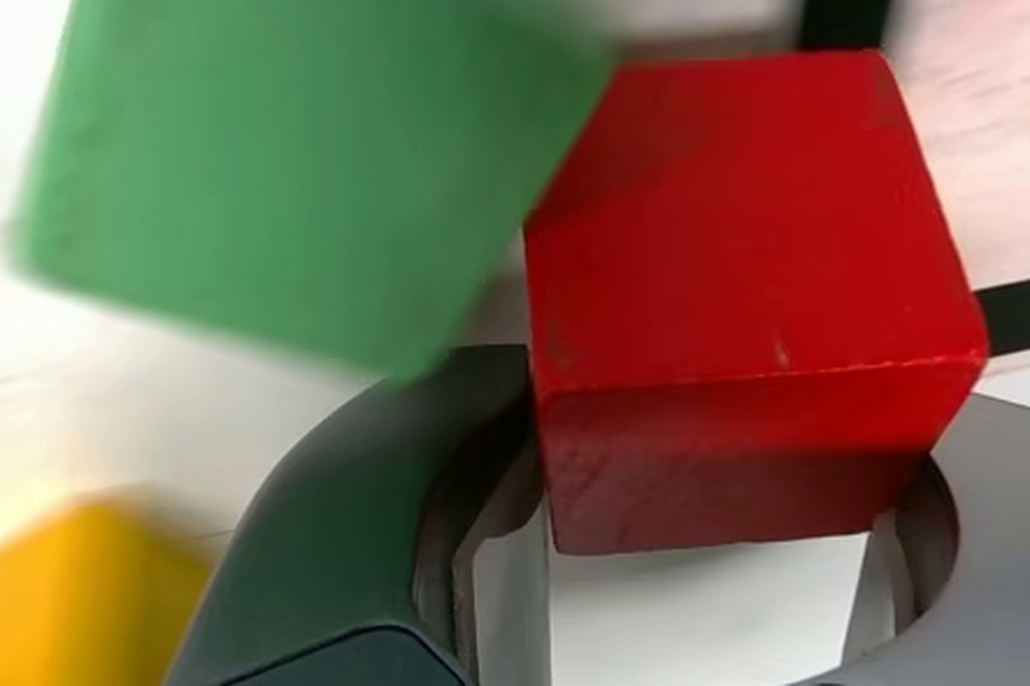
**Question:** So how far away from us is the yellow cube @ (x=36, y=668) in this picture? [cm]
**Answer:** 13.2 cm

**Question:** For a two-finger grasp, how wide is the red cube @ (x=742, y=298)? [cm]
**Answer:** 3.9 cm

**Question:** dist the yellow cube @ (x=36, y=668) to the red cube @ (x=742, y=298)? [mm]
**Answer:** 112 mm

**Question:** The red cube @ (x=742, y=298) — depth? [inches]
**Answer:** 3.2 in

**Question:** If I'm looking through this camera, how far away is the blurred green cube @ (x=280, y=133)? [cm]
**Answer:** 7.6 cm

